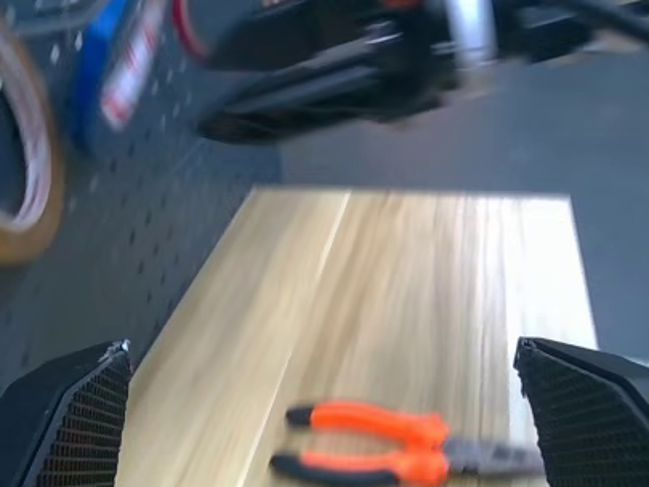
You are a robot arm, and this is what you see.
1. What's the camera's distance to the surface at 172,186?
approximately 0.427 meters
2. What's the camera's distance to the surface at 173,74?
approximately 0.418 meters
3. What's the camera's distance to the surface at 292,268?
approximately 0.479 meters
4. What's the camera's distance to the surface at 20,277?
approximately 0.273 meters
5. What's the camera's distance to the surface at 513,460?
approximately 0.312 meters
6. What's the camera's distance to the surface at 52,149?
approximately 0.270 meters
